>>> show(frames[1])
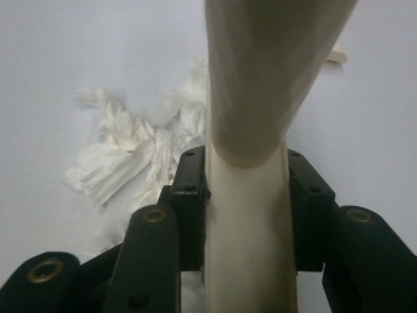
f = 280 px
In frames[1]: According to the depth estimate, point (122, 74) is nineteen centimetres from the camera.
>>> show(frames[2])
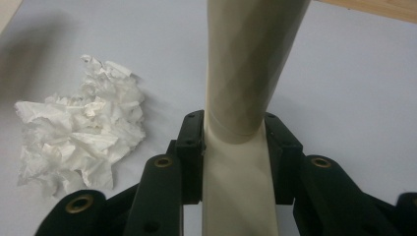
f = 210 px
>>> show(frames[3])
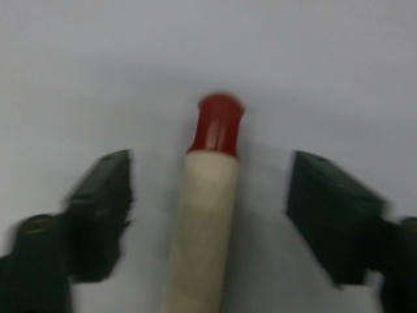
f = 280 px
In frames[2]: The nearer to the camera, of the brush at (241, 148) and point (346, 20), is the brush at (241, 148).
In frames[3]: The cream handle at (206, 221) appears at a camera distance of eleven centimetres.
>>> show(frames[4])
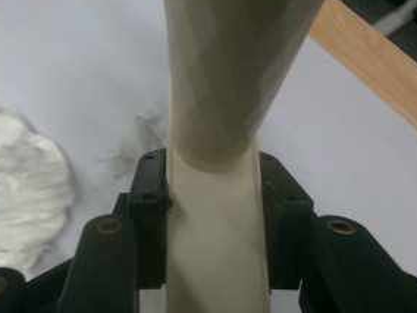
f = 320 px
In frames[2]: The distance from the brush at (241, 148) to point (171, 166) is three centimetres.
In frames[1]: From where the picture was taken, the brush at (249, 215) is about eight centimetres away.
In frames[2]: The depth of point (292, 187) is eight centimetres.
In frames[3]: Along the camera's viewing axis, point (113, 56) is fifteen centimetres out.
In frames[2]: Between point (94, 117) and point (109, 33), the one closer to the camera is point (94, 117).
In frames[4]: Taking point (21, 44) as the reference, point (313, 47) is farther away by seven centimetres.
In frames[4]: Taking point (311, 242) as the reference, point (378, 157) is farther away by fourteen centimetres.
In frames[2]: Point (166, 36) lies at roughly twenty-seven centimetres from the camera.
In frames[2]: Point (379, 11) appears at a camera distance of twenty-nine centimetres.
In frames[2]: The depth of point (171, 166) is seven centimetres.
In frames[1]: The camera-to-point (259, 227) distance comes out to eight centimetres.
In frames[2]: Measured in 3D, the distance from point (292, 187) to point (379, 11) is thirty-five centimetres.
